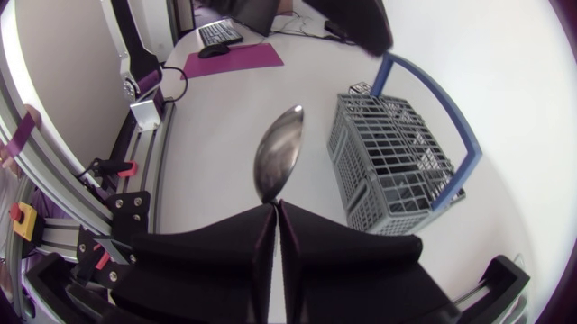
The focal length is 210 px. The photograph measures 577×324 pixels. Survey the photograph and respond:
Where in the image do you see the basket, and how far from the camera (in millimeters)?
(396,162), 227 millimeters

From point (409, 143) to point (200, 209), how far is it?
33.0 cm

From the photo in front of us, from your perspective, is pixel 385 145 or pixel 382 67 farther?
pixel 382 67

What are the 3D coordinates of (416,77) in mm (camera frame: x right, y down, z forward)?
(582, -317, 697)

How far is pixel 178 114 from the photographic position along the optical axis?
461 mm

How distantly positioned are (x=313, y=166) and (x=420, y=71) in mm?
242

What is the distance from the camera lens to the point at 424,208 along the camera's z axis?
0.599ft

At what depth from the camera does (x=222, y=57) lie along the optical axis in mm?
688

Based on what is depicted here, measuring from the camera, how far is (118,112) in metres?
1.443

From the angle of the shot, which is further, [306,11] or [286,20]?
[306,11]

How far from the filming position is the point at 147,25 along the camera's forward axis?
1842 mm

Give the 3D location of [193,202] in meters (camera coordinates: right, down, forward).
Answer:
(-0.143, 0.085, 0.310)

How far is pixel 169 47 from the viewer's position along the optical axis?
2183mm

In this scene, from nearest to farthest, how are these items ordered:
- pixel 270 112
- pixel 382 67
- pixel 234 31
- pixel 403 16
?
pixel 382 67, pixel 270 112, pixel 403 16, pixel 234 31

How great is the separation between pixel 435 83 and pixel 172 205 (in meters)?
0.417

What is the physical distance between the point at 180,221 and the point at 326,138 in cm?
32.0

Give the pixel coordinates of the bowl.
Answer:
(277,157)

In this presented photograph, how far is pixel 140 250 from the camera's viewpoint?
39 mm

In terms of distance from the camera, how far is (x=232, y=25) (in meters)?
0.968
